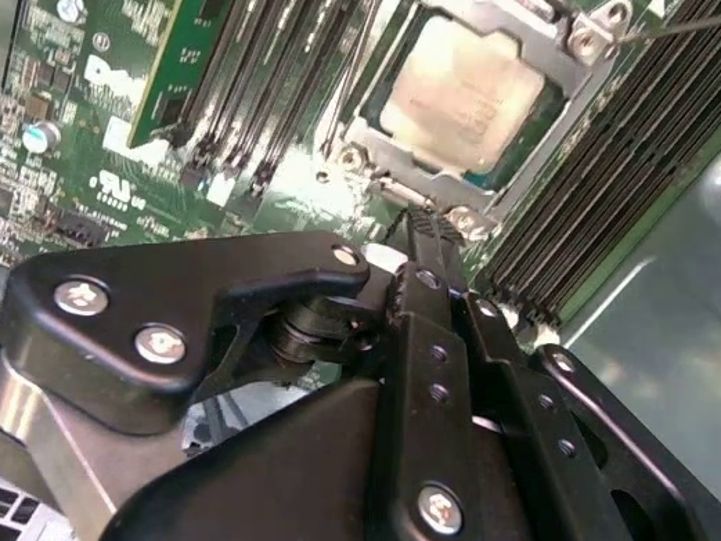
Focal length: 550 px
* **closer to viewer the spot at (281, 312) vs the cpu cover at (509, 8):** the spot at (281, 312)
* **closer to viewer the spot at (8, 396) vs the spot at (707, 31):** the spot at (8, 396)
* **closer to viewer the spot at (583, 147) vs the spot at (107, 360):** the spot at (107, 360)
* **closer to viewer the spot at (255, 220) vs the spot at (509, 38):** the spot at (509, 38)
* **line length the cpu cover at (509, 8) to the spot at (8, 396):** 16.0 centimetres
